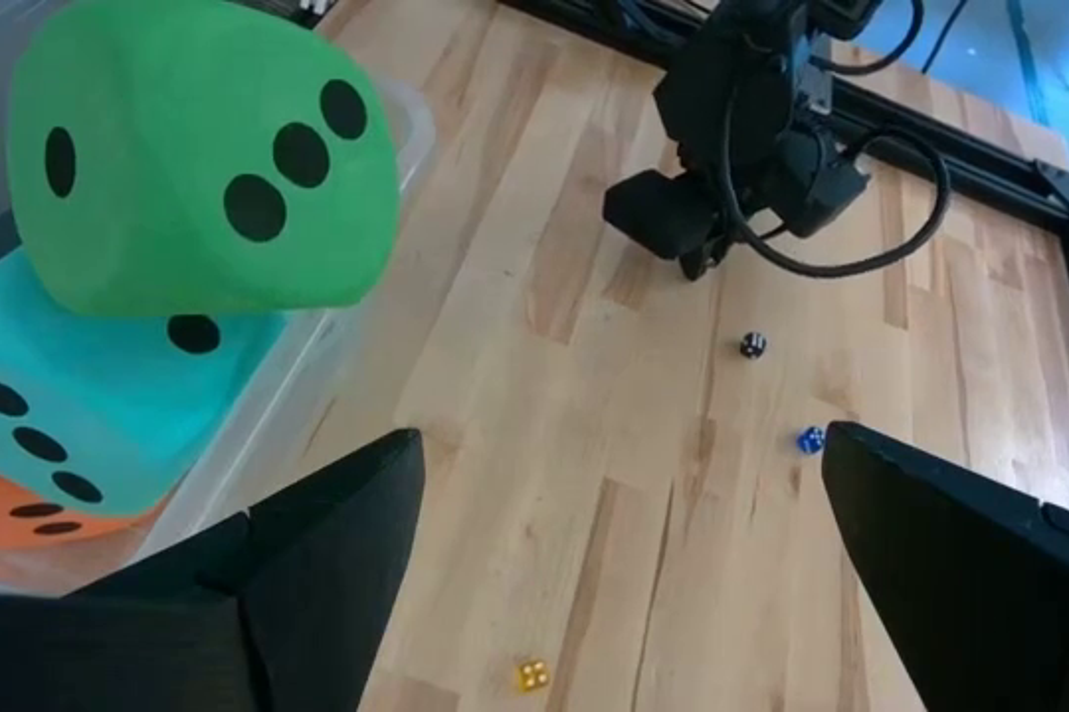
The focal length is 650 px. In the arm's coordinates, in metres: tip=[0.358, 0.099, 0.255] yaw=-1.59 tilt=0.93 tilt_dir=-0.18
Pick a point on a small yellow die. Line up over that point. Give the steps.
Small yellow die: at (533, 675)
Spot straight below the gripper: (490, 655)
Error right in the image ≈ 0.022 m
Error up in the image ≈ -0.009 m
Image right, in the arm's axes = (cos(yaw), sin(yaw)) = (cos(-1.59), sin(-1.59)) = (-0.019, -1.000)
Image up, in the arm's axes = (-sin(yaw), cos(yaw)) = (1.000, -0.019)
Move = error right * image right + error up * image up = 0.022 * (-0.019, -1.000) + (-0.009) * (1.000, -0.019) = (-0.009, -0.022) m
Target = tip + move = (0.358, 0.099) + (-0.009, -0.022) = (0.349, 0.077) m
Length of the move = sqrt((-0.009)^2 + (-0.022)^2) = 0.024 m
Lined up already (within 0.02 m)? 0.024 >= 0.02, so no
